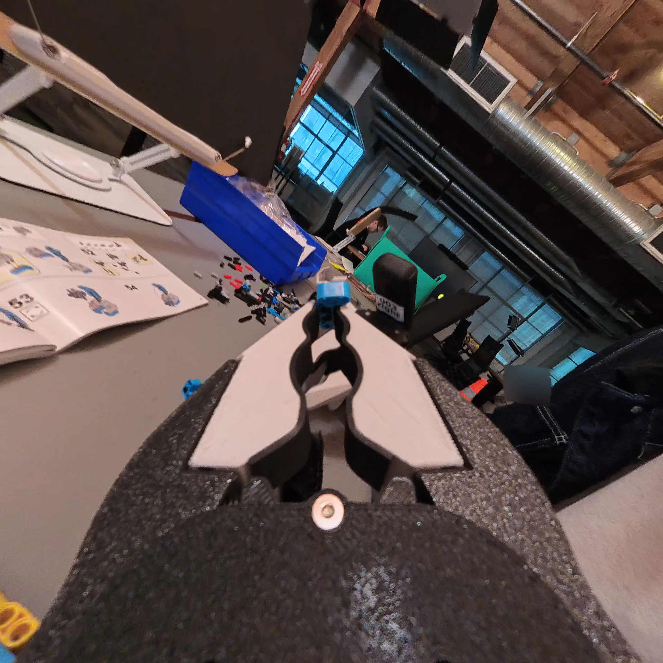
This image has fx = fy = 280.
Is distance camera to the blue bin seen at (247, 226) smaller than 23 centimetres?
No.

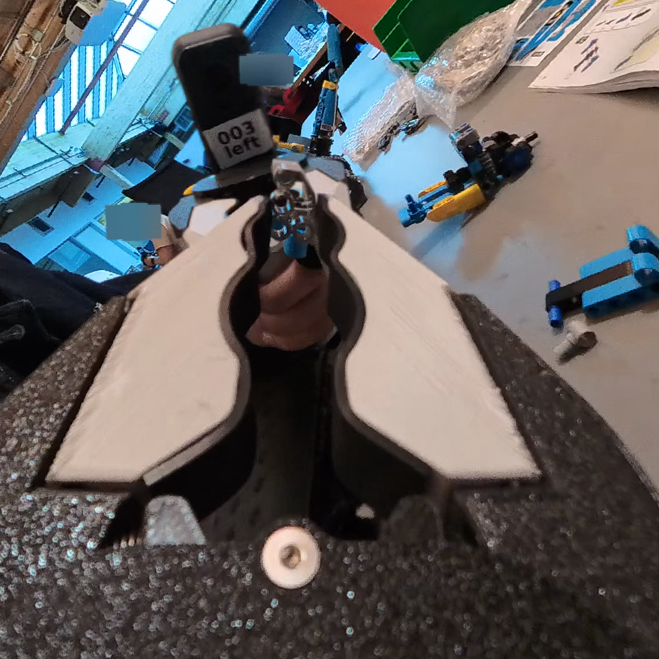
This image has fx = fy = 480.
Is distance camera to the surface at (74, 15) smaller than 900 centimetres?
Yes.

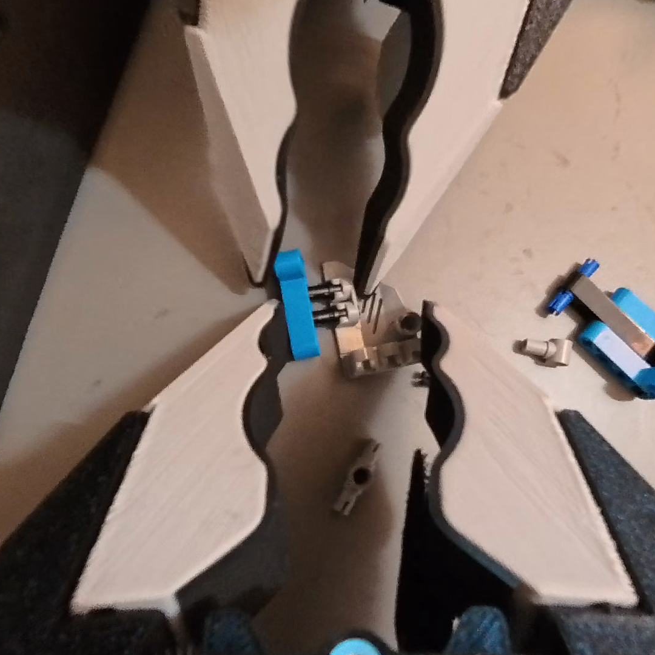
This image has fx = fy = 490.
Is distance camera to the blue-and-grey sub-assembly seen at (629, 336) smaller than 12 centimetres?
No.

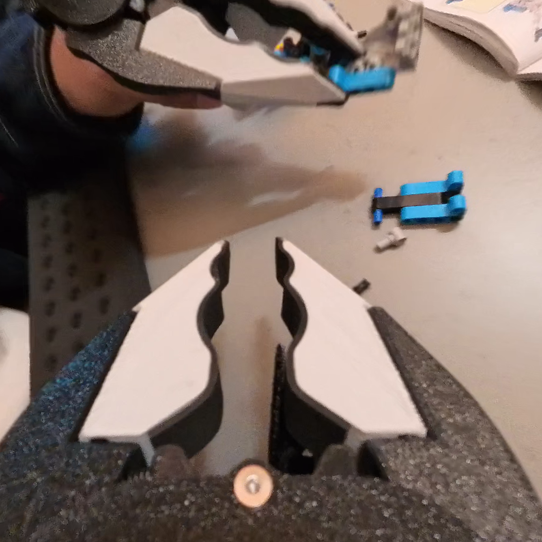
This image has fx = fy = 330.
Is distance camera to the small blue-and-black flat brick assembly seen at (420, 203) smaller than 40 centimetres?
Yes.

